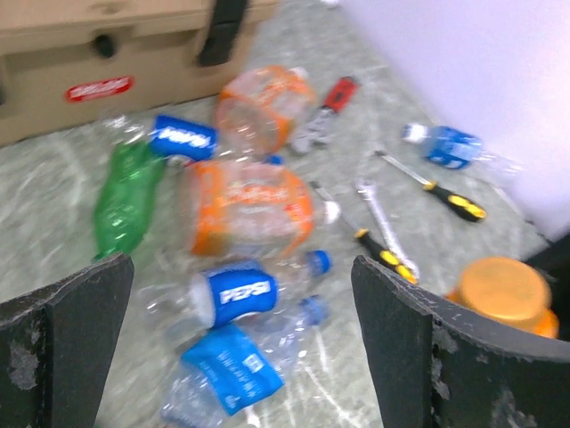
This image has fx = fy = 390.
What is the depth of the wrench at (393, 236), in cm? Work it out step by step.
Physical span ≈ 16.8 cm
Opposite edges: (360, 178), (416, 277)
Span in pixels = √((416 - 360)² + (277 - 178)²) = 114 px
Distance from the camera = focal length · physical span / span in pixels = 390 · 16.8 / 114 = 57.5 cm
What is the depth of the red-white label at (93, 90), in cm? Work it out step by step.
Physical span ≈ 7.9 cm
Opposite edges: (65, 96), (134, 82)
Span in pixels = √((134 - 65)² + (96 - 82)²) = 70 px
Distance from the camera = focal length · physical span / span in pixels = 390 · 7.9 / 70 = 44.0 cm
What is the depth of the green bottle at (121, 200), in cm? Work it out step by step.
Physical span ≈ 5.6 cm
Opposite edges: (100, 194), (153, 209)
Span in pixels = √((153 - 100)² + (209 - 194)²) = 55 px
Distance from the camera = focal length · physical span / span in pixels = 390 · 5.6 / 55 = 39.7 cm
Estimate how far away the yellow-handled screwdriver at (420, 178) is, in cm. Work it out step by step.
Physical span ≈ 19.6 cm
Opposite edges: (377, 150), (482, 219)
Span in pixels = √((482 - 377)² + (219 - 150)²) = 126 px
Distance from the camera = focal length · physical span / span in pixels = 390 · 19.6 / 126 = 60.7 cm
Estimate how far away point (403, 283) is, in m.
0.112
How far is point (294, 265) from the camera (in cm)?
47.2
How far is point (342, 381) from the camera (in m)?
0.430
